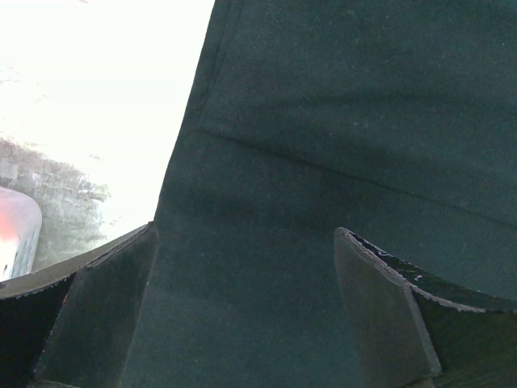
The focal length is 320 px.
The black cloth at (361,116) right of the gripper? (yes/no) yes
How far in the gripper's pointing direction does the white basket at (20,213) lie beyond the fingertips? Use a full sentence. Ignoring sideways offset, the white basket is ahead of the fingertips along the gripper's pointing direction by 3.0 centimeters.
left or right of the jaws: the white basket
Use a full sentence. To line up with the white basket, the gripper must shift left.
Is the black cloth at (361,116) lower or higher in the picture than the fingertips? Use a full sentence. The black cloth at (361,116) is higher in the picture.
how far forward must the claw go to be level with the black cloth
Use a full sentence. To be level with the black cloth, the gripper must still advance 9.7 centimeters.
